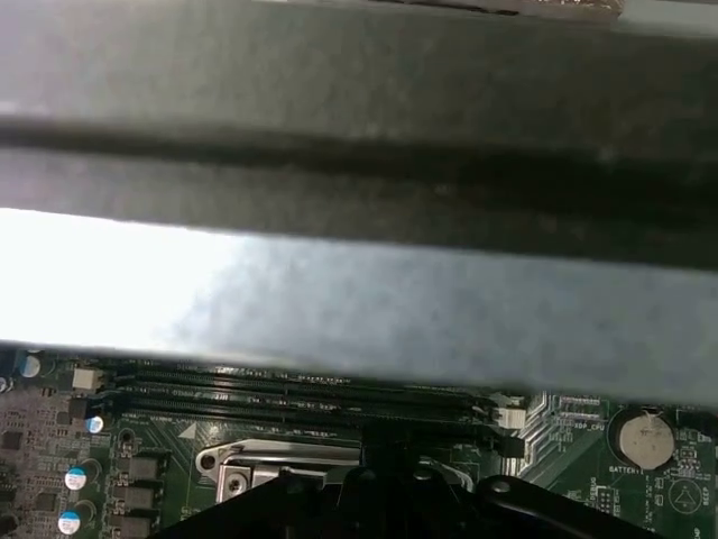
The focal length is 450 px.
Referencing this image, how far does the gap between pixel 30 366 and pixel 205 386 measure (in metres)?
0.063

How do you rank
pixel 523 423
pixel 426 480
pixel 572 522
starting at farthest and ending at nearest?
pixel 523 423, pixel 426 480, pixel 572 522

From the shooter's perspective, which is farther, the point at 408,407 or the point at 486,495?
the point at 408,407

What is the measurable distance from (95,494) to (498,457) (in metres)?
0.150

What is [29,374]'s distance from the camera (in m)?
0.160

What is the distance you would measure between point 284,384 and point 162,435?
5.0 cm

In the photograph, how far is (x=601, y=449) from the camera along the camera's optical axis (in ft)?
0.545

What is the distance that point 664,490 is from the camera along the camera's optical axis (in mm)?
165

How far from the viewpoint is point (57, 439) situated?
166 mm

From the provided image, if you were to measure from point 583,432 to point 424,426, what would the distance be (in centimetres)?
6.1

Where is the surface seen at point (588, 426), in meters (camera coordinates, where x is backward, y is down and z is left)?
(-0.167, 0.057, -0.088)

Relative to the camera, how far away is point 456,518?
9.5cm

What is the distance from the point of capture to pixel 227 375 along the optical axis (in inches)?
6.58

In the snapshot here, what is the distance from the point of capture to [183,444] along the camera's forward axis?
16.5 cm

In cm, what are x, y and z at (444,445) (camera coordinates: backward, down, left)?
(-16.5, 6.3, -3.3)

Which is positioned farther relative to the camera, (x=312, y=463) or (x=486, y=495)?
(x=312, y=463)

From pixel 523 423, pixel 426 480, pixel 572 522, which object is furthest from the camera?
pixel 523 423

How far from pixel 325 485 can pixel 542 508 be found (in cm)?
5.2

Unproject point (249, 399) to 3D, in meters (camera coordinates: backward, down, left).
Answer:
(-0.166, 0.047, 0.040)

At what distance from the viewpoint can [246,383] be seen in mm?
167

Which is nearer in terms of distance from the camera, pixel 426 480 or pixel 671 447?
pixel 426 480

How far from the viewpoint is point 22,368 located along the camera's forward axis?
6.32 inches
